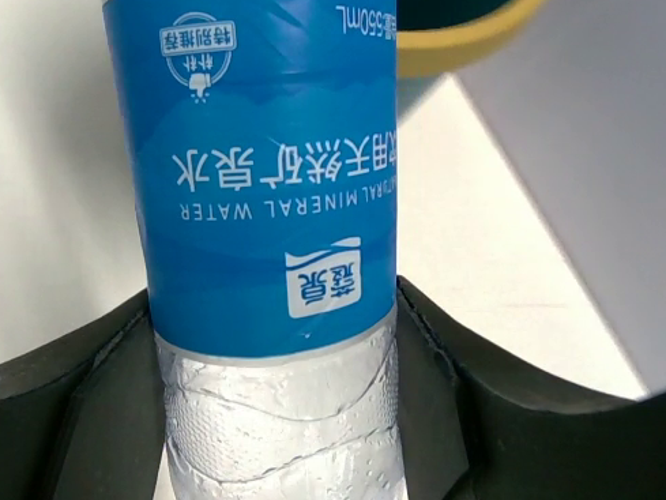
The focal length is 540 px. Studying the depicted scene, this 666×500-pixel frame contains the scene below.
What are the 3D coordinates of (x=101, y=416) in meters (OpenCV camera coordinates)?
(-0.037, 0.027, 0.085)

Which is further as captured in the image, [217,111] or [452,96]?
[452,96]

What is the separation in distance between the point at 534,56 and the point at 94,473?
52.8 cm

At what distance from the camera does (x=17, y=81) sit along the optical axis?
0.432 metres

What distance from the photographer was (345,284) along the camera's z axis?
101mm

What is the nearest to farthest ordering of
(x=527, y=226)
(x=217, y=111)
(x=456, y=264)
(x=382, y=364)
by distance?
(x=217, y=111), (x=382, y=364), (x=456, y=264), (x=527, y=226)

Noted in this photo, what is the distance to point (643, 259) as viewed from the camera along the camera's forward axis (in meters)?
0.495

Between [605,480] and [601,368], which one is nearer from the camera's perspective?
[605,480]

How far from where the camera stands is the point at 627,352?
54.9 cm

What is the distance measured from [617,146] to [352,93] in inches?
18.03

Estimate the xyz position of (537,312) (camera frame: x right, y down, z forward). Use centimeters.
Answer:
(19.9, 6.1, 53.1)

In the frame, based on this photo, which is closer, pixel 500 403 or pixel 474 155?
pixel 500 403

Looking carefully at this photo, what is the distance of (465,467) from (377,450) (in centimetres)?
4.4

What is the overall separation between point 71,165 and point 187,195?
0.391 m

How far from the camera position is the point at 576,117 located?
19.48 inches

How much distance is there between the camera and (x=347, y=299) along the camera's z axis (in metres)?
0.103

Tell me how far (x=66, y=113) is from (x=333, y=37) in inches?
16.72

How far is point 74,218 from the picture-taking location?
0.414 m

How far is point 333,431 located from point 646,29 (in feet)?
1.454

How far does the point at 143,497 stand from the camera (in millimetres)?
109

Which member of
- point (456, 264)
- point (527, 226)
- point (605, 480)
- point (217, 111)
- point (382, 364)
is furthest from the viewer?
point (527, 226)

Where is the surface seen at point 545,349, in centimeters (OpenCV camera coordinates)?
(20.2, 9.5, 52.1)

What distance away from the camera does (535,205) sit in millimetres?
572
